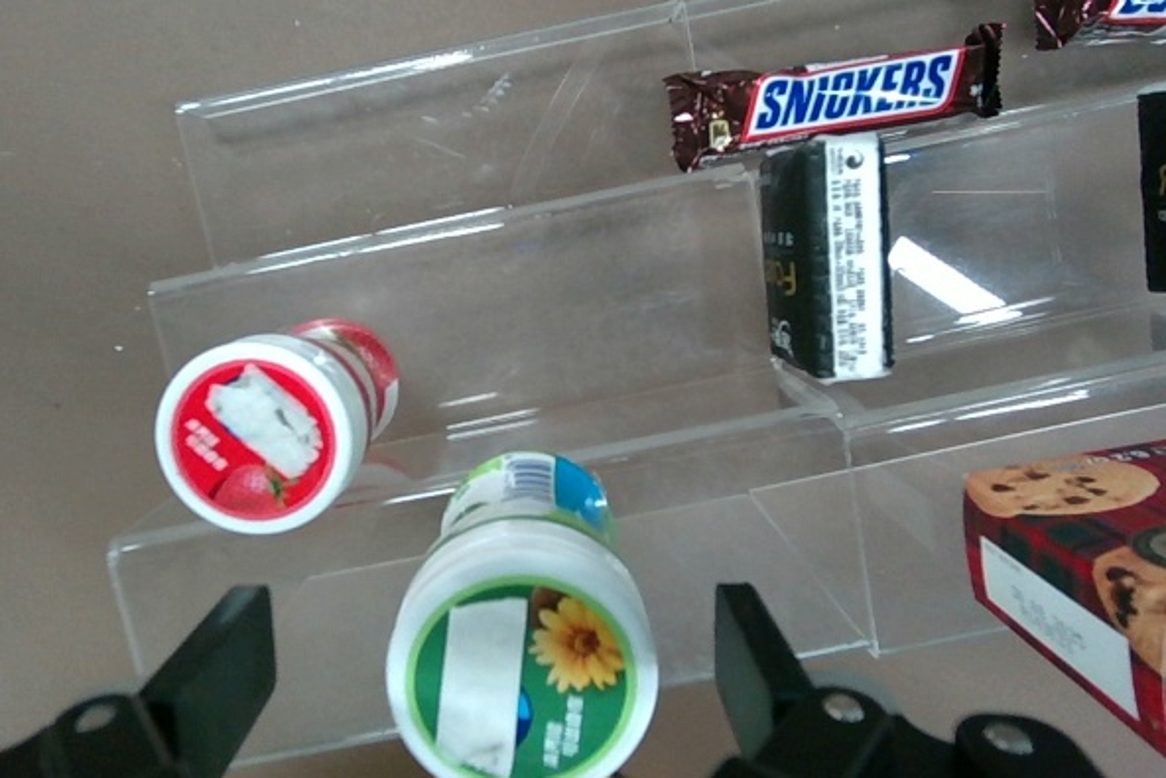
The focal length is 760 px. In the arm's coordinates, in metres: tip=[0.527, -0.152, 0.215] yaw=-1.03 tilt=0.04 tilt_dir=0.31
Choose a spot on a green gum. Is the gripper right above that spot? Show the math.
Green gum: pixel (522, 662)
Going straight down, the gripper lands at: (497, 592)
Offset right in the image ≈ 0.005 m
Offset up in the image ≈ -0.010 m
Image right, in the arm's axes = (cos(yaw), sin(yaw)) = (cos(-1.03), sin(-1.03)) = (0.515, -0.857)
Image up, in the arm's axes = (-sin(yaw), cos(yaw)) = (0.857, 0.515)
Move = offset right × image right + offset up × image up = 0.005 × (0.515, -0.857) + (-0.010) × (0.857, 0.515) = (-0.006, -0.009) m
New position = tip + move = (0.527, -0.152) + (-0.006, -0.009) = (0.521, -0.161) m
Length of the move = √((-0.006)² + (-0.009)²) = 0.011 m
Lined up (within 0.02 m)? 0.011 < 0.02, so yes
